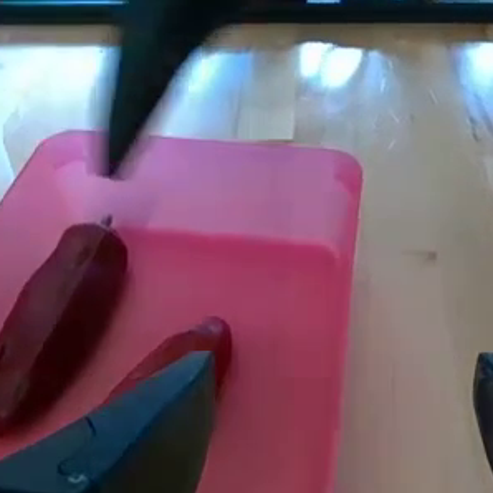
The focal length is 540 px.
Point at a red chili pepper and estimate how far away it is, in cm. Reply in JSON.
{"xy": [60, 313], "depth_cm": 27.2}
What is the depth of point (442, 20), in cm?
52.0
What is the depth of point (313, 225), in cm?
32.7
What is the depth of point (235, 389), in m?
0.279
